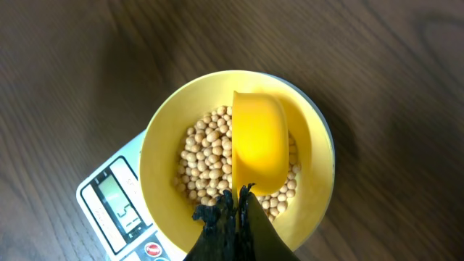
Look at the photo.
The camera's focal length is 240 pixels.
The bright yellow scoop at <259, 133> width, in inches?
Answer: Probably around 1.1 inches.
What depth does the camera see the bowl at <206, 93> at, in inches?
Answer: 6.7 inches from the camera.
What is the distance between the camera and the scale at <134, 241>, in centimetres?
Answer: 20.2 centimetres, roughly.
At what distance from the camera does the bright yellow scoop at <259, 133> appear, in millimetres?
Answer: Maybe 114 millimetres.
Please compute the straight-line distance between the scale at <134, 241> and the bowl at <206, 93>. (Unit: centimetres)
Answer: Around 14.3 centimetres.
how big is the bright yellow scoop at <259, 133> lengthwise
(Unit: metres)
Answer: My estimate is 0.053 metres.
